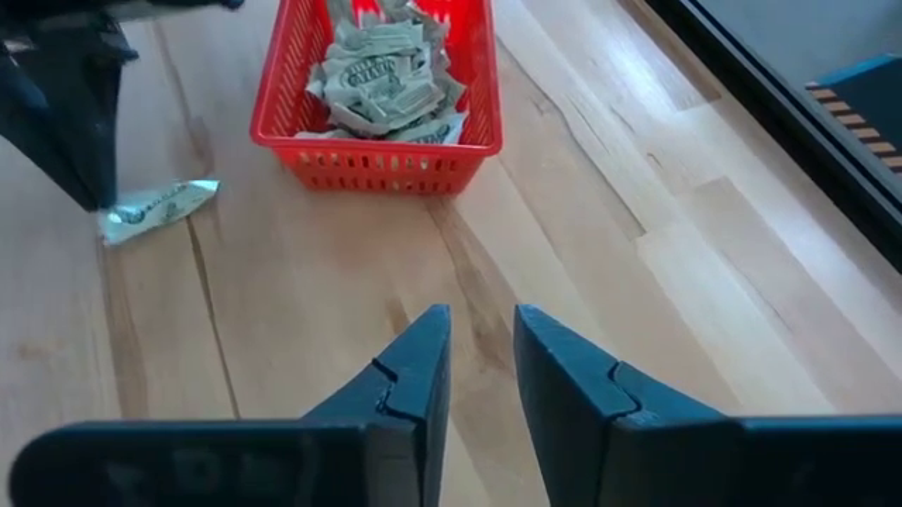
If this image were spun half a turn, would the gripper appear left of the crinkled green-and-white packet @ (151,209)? yes
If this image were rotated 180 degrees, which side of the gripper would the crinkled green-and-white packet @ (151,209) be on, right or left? right
